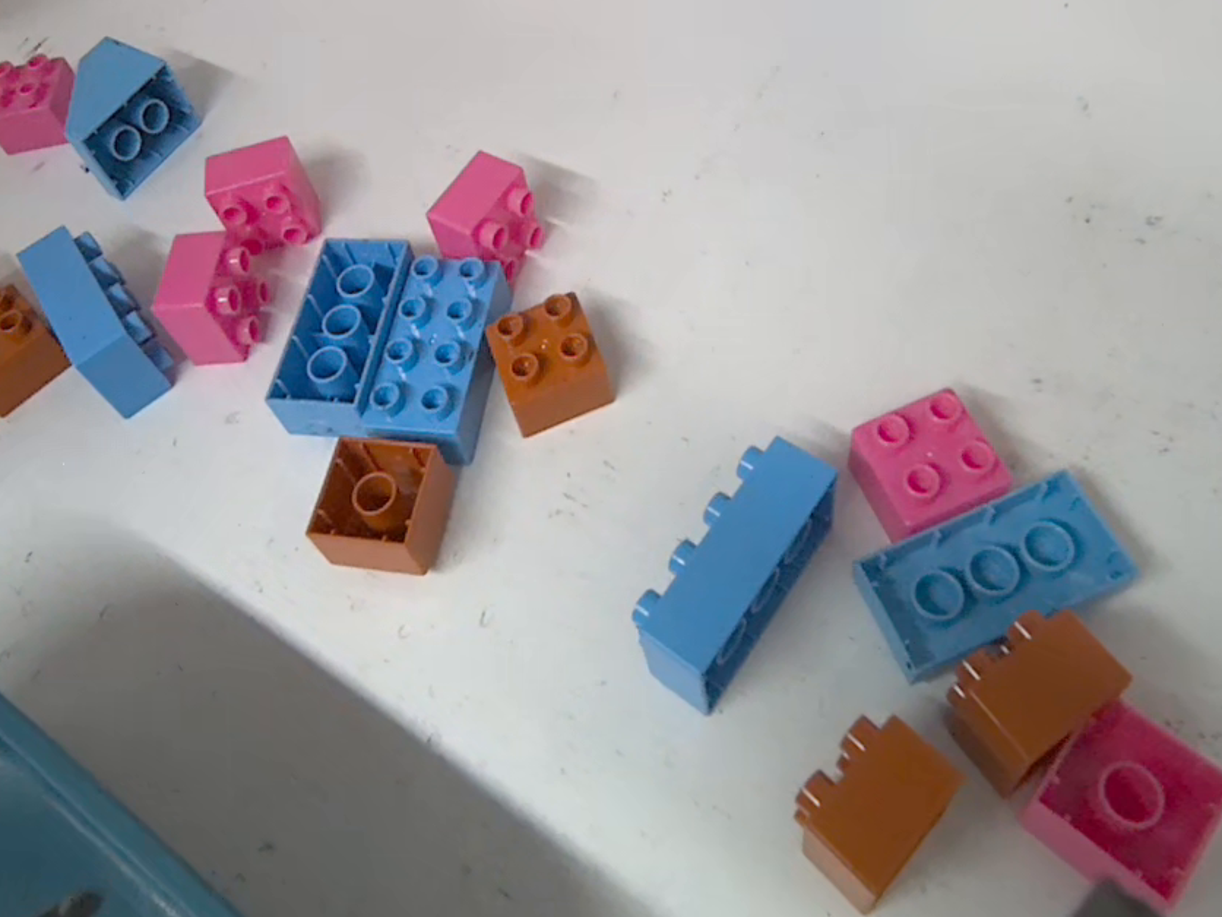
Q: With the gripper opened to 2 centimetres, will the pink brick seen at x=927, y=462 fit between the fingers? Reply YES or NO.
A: NO
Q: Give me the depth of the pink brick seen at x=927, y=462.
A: 27.0 centimetres
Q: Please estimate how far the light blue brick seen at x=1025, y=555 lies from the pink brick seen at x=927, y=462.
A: 3.3 centimetres
